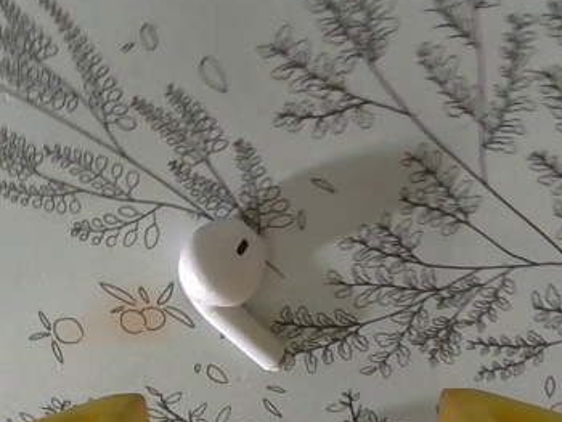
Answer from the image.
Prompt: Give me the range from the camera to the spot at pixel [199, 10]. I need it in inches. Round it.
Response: Roughly 4 in

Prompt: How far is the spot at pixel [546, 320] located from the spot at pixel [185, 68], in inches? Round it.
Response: Roughly 4 in

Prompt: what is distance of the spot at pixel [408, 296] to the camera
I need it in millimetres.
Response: Roughly 129 mm

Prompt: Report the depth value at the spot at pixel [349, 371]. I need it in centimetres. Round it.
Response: Roughly 13 cm

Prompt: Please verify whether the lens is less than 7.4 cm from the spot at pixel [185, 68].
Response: No

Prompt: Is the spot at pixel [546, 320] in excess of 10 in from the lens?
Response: No

